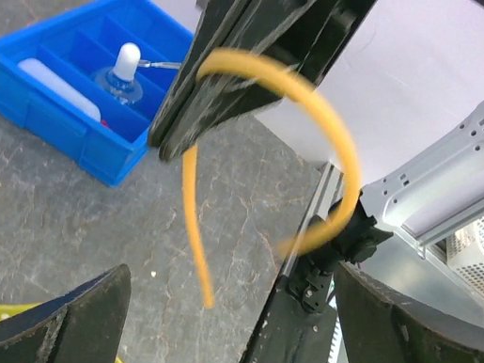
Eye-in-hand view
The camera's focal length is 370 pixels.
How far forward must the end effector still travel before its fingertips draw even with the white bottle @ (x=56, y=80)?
14.3 in
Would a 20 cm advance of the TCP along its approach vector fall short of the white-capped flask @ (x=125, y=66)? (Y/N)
Y
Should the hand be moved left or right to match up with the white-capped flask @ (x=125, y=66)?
left
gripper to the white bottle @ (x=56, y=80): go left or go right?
left
